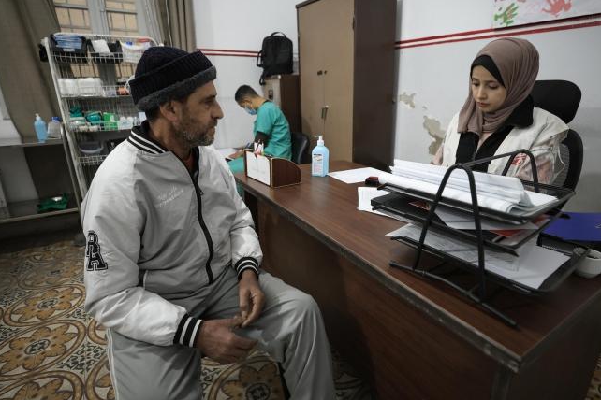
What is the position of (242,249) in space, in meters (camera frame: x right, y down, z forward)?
(-0.22, 0.20, 1.33)

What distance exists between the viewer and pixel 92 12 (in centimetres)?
320

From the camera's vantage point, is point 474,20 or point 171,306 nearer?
point 171,306

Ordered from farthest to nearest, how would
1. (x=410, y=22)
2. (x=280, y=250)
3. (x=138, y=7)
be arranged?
(x=138, y=7)
(x=410, y=22)
(x=280, y=250)

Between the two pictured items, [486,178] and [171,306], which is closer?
[486,178]

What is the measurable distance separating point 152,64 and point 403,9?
2598 mm

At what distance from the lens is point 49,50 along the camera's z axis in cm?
267

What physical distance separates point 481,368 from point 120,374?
99 cm

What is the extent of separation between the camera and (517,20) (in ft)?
6.60

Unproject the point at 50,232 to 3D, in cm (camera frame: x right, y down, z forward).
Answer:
(-235, 30, 326)

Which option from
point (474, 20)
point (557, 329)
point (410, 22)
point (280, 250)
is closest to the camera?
point (557, 329)

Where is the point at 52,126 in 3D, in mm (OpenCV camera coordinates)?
(-2129, -641, 2961)

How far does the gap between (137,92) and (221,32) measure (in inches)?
119

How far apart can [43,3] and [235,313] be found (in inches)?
129

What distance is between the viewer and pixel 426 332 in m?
0.92

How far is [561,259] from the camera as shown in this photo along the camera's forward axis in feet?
2.43

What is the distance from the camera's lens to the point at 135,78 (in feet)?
3.67

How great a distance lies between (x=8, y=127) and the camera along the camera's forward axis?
3.06 metres

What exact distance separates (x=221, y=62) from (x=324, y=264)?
125 inches

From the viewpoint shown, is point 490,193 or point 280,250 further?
point 280,250

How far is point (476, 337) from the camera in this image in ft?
2.02

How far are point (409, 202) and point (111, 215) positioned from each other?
2.83ft

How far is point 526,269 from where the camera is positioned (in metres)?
0.69
